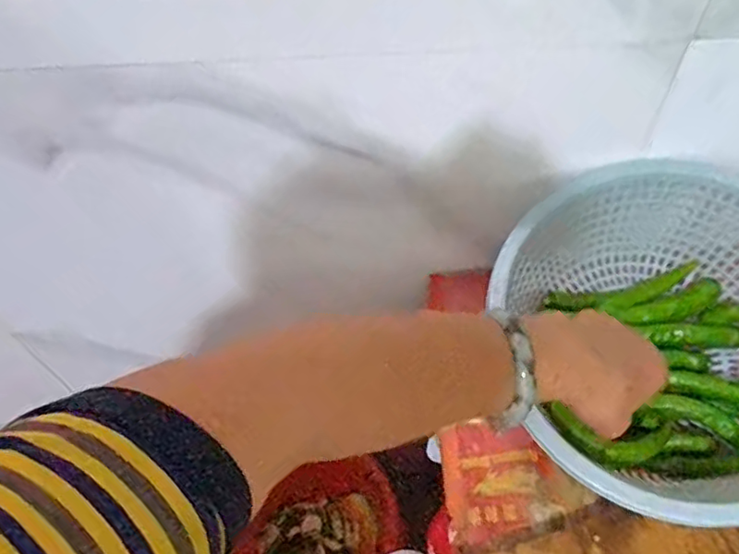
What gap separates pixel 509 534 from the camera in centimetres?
46.4

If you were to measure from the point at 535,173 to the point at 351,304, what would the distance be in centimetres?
22.3

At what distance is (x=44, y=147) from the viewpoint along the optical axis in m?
0.462

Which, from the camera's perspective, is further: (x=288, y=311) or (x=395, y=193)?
(x=288, y=311)

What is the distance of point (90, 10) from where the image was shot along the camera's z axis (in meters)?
0.368

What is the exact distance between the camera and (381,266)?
0.579 m

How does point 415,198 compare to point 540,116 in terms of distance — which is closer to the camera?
point 540,116

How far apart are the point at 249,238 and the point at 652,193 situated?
35.3 cm

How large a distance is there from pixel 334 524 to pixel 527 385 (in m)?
0.782

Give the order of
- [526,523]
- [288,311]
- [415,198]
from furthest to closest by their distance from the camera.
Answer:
[288,311] > [415,198] > [526,523]

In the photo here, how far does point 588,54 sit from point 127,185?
0.368 metres

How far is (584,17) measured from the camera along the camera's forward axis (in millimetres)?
393

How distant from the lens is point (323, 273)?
1.879ft

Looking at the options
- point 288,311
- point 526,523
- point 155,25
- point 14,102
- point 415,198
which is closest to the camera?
point 155,25

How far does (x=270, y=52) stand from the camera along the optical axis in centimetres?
40.2

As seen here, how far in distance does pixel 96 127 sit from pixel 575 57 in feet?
1.124

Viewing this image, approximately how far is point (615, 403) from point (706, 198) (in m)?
0.219

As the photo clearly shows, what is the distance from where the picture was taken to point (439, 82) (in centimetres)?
43.2

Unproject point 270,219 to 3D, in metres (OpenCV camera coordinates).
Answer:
(-0.083, -0.049, 0.522)

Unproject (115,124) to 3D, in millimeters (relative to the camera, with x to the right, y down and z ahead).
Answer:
(-178, -108, 445)

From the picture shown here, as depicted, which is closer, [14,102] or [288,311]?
[14,102]

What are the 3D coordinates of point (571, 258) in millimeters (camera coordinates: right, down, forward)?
(190, -17, 550)

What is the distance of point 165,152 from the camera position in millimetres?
479
